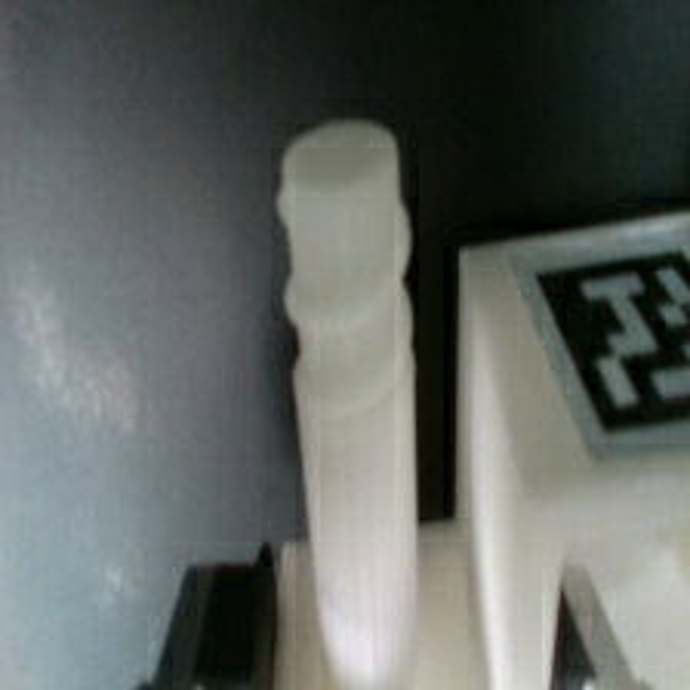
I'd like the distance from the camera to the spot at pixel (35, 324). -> approx. 8.4 cm
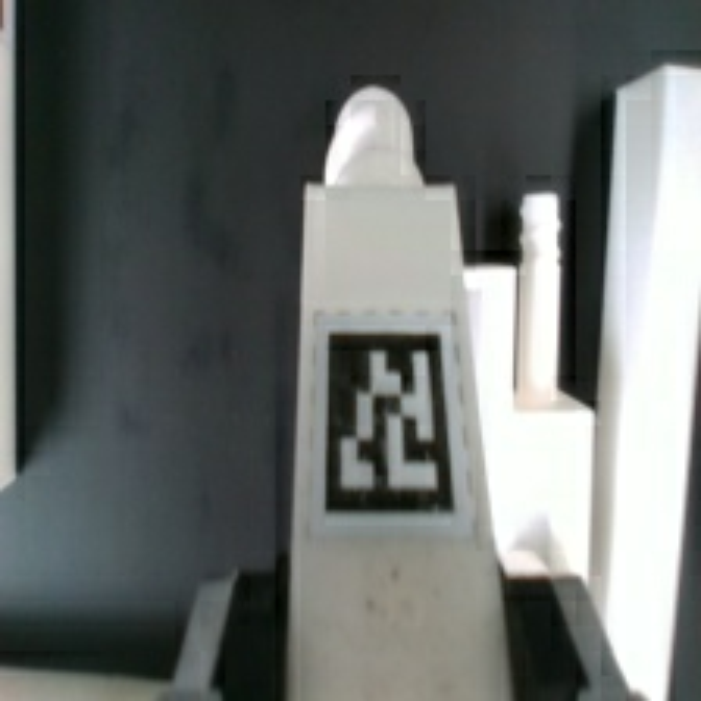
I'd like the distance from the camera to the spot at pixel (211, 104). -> approx. 19.4 cm
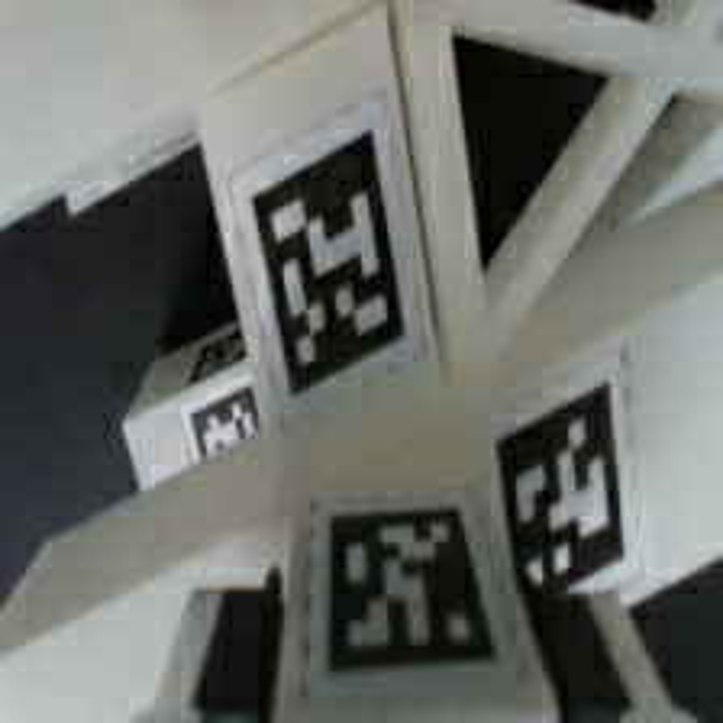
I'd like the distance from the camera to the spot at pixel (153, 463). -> approx. 15.7 cm
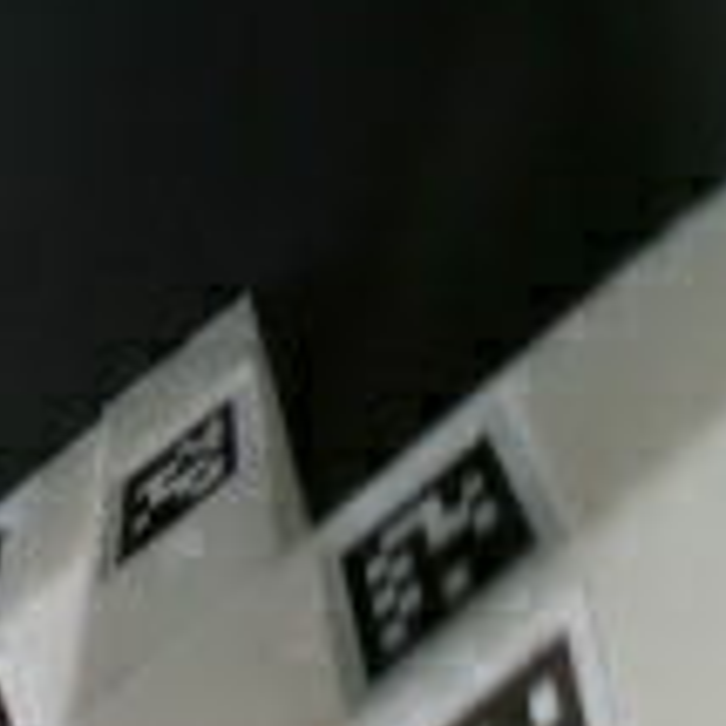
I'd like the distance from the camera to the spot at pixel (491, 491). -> approx. 12.3 cm
